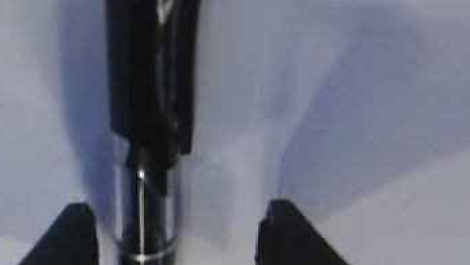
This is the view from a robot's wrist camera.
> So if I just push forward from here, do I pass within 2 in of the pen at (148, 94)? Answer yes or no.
yes
